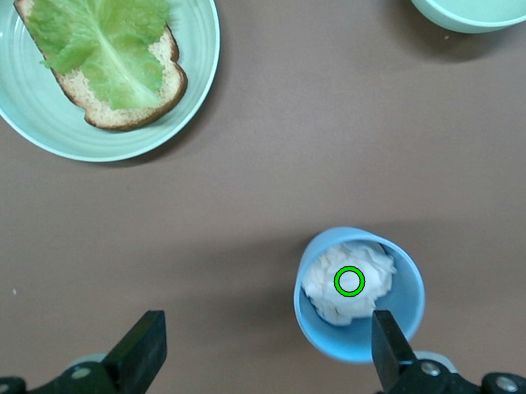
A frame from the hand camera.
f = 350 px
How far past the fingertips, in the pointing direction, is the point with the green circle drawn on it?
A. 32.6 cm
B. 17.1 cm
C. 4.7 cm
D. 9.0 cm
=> D
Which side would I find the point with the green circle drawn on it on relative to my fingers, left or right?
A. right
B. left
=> A
